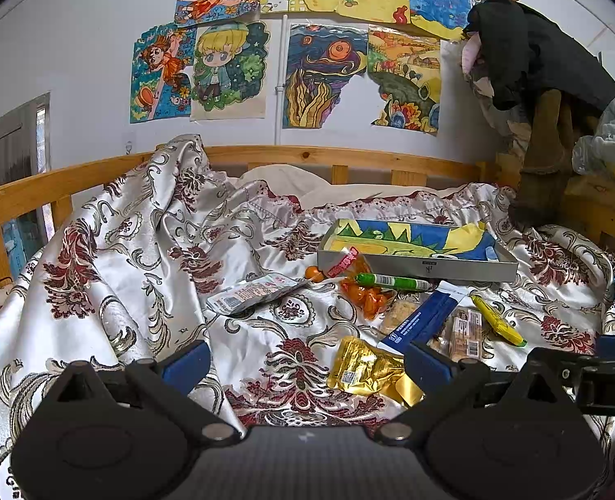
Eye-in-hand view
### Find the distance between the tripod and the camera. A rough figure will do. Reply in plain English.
No tripod in view, so I can't say.

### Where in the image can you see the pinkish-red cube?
I can't see the pinkish-red cube here.

